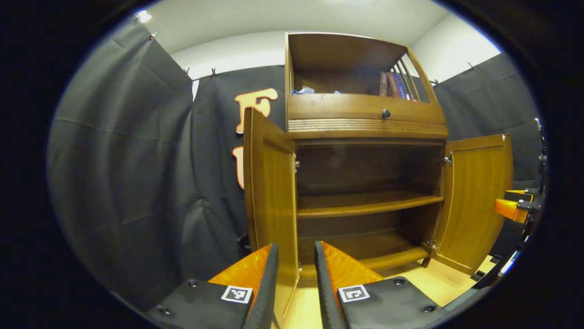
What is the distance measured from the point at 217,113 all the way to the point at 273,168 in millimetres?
1001

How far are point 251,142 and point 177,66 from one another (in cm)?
122.1

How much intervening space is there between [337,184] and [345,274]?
735 mm

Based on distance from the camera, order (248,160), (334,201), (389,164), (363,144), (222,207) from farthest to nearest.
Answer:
(222,207) > (389,164) > (334,201) > (363,144) > (248,160)

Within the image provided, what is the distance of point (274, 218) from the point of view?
240 millimetres

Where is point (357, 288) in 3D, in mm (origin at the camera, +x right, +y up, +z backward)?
(33, -71, -57)

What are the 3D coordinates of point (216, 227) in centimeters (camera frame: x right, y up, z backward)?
(-49.3, -46.0, -94.4)

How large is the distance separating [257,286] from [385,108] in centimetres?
54.9

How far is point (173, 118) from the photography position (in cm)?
79.4

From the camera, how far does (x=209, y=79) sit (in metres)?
1.058

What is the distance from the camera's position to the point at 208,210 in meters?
0.925

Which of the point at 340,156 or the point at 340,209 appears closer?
the point at 340,209

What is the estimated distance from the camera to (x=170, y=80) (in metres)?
0.733

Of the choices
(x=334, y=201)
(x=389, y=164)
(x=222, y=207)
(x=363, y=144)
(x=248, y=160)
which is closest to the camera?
(x=248, y=160)

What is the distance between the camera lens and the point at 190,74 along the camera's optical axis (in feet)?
3.484

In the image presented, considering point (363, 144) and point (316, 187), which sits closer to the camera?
point (363, 144)

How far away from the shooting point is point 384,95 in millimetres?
631

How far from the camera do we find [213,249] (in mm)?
867

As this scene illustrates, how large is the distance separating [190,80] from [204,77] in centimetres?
14.3

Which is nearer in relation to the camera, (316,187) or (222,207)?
(316,187)

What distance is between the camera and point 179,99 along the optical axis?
84.8 cm

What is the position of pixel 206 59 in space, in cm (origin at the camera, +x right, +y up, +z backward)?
(-77.6, 108.9, -108.7)

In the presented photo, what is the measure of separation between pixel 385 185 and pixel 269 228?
0.756m
